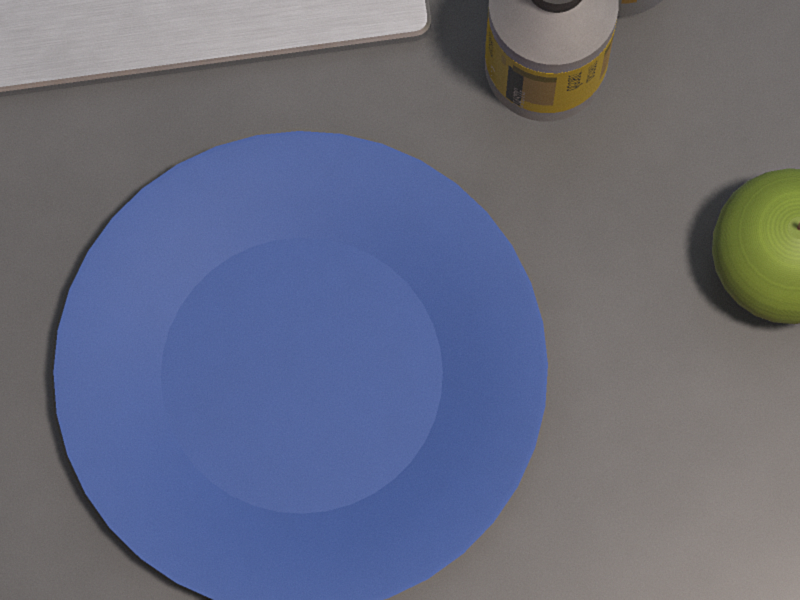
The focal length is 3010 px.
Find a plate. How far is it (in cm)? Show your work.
Pixel: (300, 370)
Edge pixels: (54, 365), (547, 365)
Size in pixels = 547 − 54 = 493 px
Actual size ≈ 24.7 cm
Depth = focal length × actual size / size in pixels = 3010 × 24.7 / 493 = 150.8 cm
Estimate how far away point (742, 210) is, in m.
1.480
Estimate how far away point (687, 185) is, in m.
1.547
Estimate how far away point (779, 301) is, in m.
1.476
